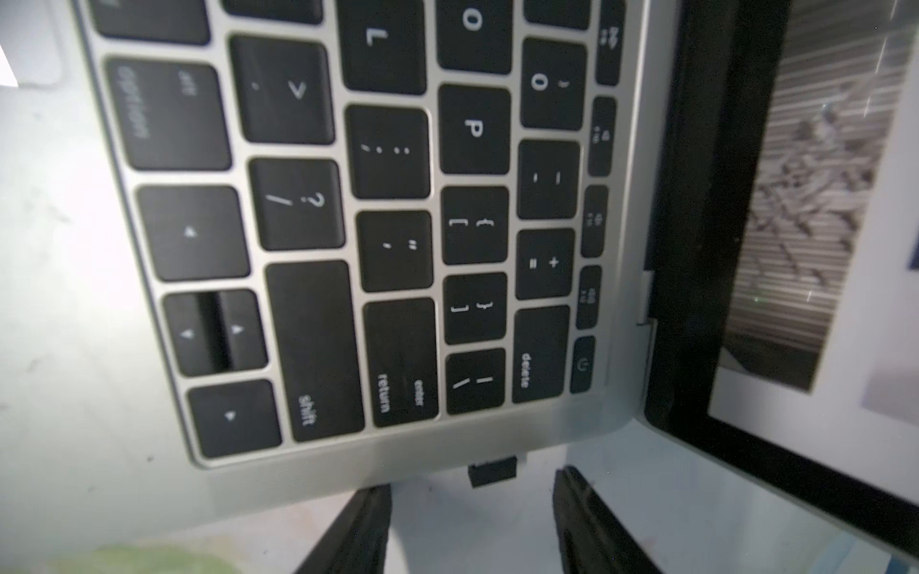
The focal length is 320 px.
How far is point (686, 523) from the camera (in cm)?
14.2
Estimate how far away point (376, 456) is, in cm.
8.1
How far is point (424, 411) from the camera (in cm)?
8.1
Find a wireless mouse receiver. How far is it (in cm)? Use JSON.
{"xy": [492, 471], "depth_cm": 9.8}
